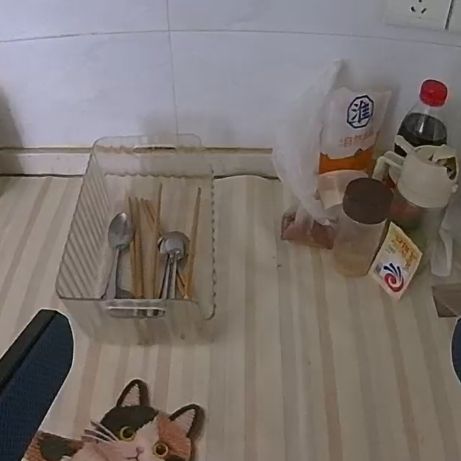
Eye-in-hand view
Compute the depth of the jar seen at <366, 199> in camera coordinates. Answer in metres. Close to 0.503 metres.
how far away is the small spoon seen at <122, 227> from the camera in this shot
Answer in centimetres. The small spoon seen at <122, 227> sits about 59.7 centimetres away.
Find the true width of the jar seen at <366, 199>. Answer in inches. 2.1 inches or so.
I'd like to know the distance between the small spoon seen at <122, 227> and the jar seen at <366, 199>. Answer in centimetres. Around 32.0 centimetres.
